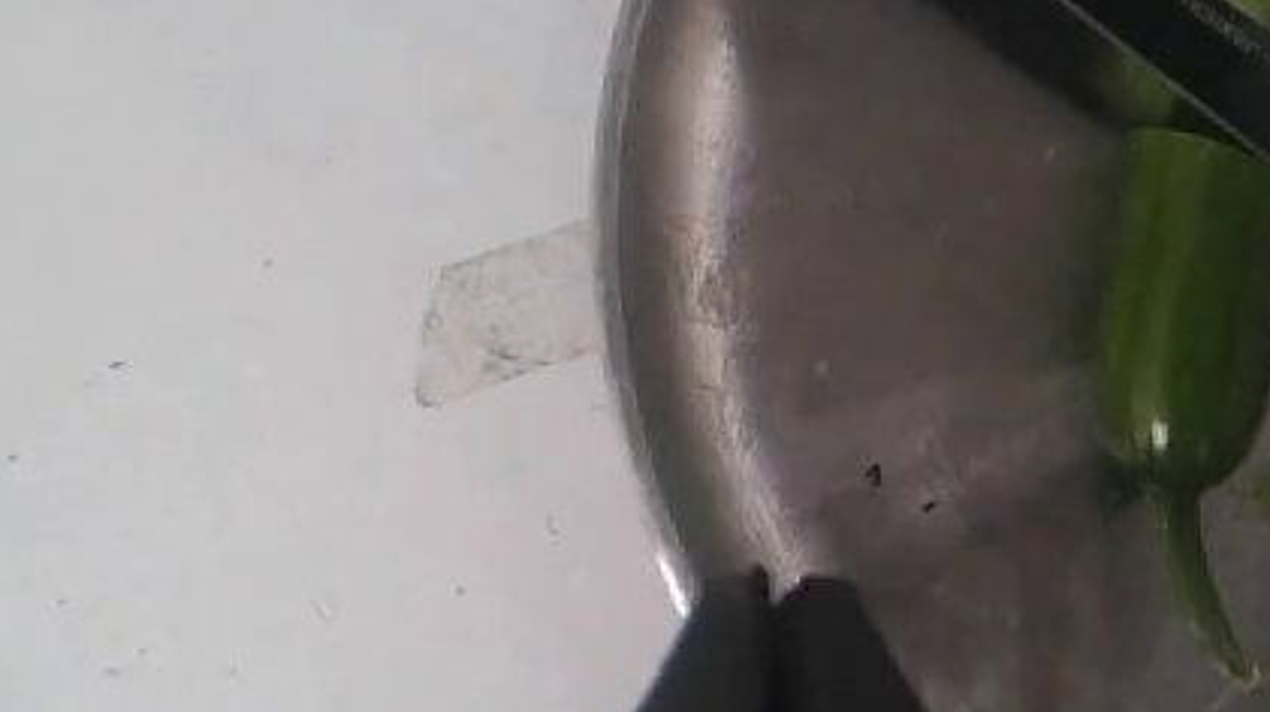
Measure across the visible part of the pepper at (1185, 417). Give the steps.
Physical size ≈ 7.1 cm
Edge pixels: (1172, 587), (1207, 138)
Apparent size = √((1207 - 1172)² + (587 - 138)²) = 450 px
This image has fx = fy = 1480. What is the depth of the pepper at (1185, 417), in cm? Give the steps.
Depth = focal length × physical size / apparent size = 1480 × 7.1 / 450 = 23.4 cm
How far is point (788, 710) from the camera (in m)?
0.09
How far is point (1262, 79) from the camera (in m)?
0.24
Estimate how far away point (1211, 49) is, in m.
0.25
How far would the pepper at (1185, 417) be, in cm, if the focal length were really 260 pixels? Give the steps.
Depth = focal length × physical size / apparent size = 260 × 7.1 / 450 = 4.1 cm
